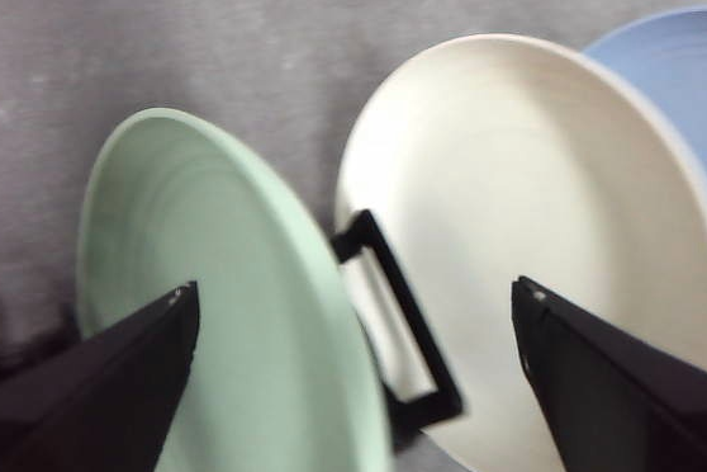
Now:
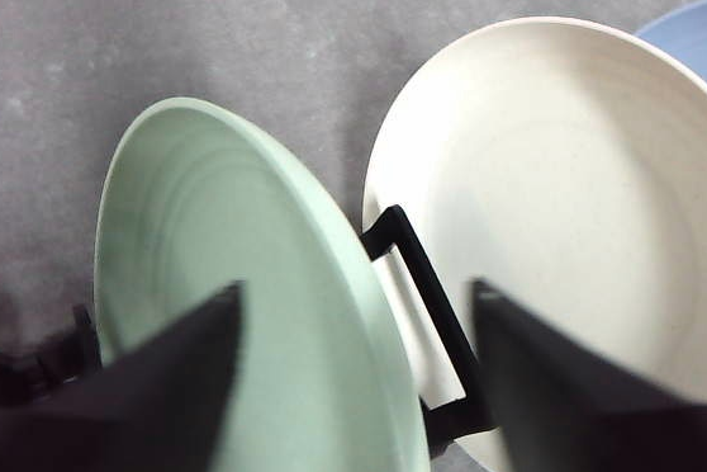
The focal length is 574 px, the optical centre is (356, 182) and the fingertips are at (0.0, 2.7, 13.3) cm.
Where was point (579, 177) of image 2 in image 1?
[534, 180]
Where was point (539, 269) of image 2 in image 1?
[501, 266]
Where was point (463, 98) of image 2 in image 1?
[426, 108]
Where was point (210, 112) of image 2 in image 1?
[188, 122]
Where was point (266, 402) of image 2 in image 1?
[244, 391]
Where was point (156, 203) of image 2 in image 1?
[137, 208]
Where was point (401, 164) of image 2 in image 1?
[370, 170]
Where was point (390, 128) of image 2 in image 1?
[359, 137]
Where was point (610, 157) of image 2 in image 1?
[560, 163]
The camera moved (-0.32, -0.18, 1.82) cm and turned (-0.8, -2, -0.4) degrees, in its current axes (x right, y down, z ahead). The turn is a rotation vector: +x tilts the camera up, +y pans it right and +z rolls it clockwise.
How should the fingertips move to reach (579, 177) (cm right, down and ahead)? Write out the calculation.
Match in image 1: (534, 180)
Lens distortion: small
Without the rotation = (534, 180) rotated by (0.8, 2, 0.4) degrees = (556, 173)
Shift in x = 556 - 579 = -23 px
Pixels from centre = 556 - 356 = 200 px
Depth = (focal length * move right - pixels from centre * move ahead) / shift = (574 * (-0.32) - 200 * 1.82) / (-23) = (-183.68 - 364) / (-23) = -547.68 / (-23) = 23.8 cm
Right of the camera = (x - centre x) * depth / focal length = (579 - 356) * 23.8 / 574 = 9.2 cm
Down from the camera = (y - centre y) * depth / focal length = (177 - 182) * 23.8 / 574 = -0.2 cm
From the fingertips = (right, down, depth) - fingertips = (9.2, -0.2, 23.8) - (0.0, 2.7, 13.3) = (9.2, -2.9, 10.5) cm
Between the fingers? no
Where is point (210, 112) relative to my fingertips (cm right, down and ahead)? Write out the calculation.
Match in image 1: (188, 122)
Lens distortion: small
Without the rotation = (188, 122) rotated by (0.8, 2, 0.4) degrees = (210, 113)
Shift in y = 113 - 112 = 1 px, too small to triangulate
Depth: about 17.6 cm
Right of the camera = (x - centre x) * depth / focal length = (210 - 356) * 17.6 / 574 = -4.5 cm
Down from the camera = (y - centre y) * depth / focal length = (112 - 182) * 17.6 / 574 = -2.1 cm
From the fingertips = (right, down, depth) - fingertips = (-4.5, -2.1, 17.6) - (0.0, 2.7, 13.3) = (-4.5, -4.8, 4.3) cm
Between the fingers? no
